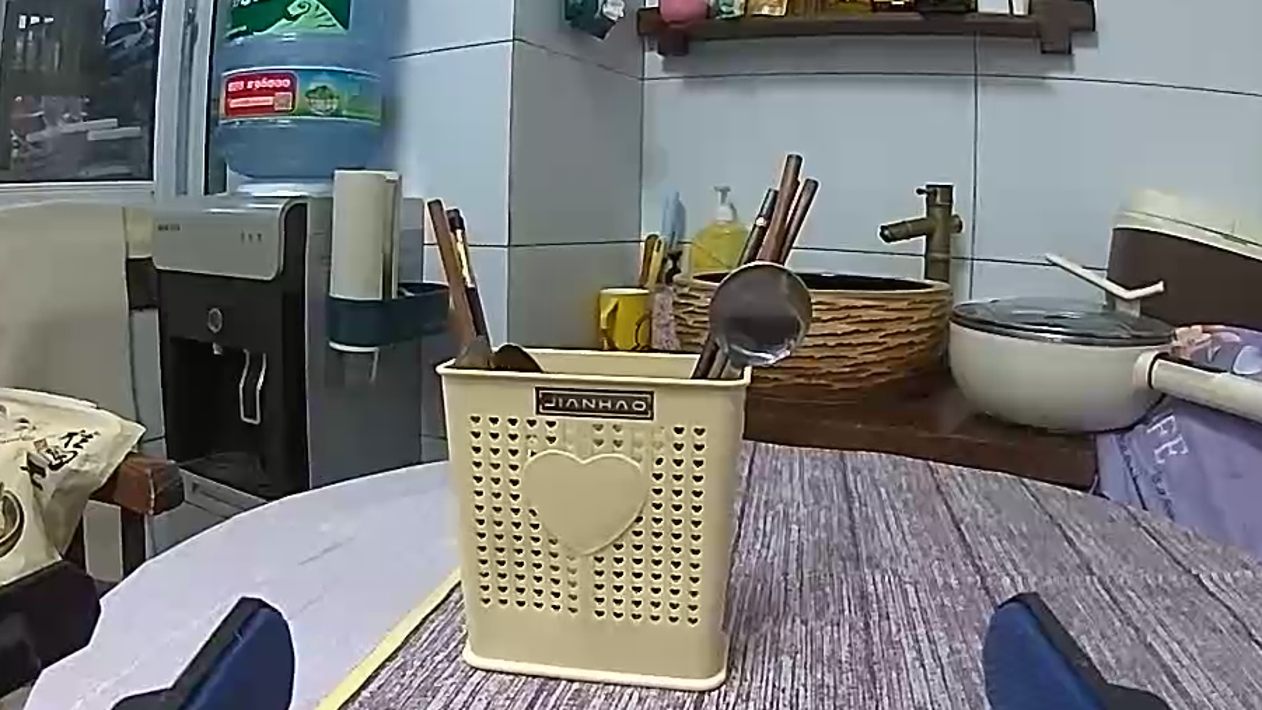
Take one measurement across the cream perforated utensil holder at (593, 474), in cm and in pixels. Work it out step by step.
Actual size ≈ 13.1 cm
Edge pixels: (455, 507), (732, 525)
Apparent size = √((732 - 455)² + (525 - 507)²) = 278 px
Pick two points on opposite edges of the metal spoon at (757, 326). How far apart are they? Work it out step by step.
Actual size ≈ 4.3 cm
Edge pixels: (710, 315), (801, 337)
Apparent size = √((801 - 710)² + (337 - 315)²) = 94 px
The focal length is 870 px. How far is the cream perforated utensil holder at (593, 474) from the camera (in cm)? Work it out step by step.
Depth = focal length · actual size / apparent size = 870 · 13.1 / 278 = 41.0 cm
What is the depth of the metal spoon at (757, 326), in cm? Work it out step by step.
Depth = focal length · actual size / apparent size = 870 · 4.3 / 94 = 39.8 cm
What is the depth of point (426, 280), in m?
1.287
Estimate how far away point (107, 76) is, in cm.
114.8
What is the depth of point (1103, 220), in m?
1.196
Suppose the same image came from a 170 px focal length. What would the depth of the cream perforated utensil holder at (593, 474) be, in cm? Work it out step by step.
Depth = focal length · actual size / apparent size = 170 · 13.1 / 278 = 8.0 cm
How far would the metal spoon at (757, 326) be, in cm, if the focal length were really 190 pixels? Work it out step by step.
Depth = focal length · actual size / apparent size = 190 · 4.3 / 94 = 8.7 cm
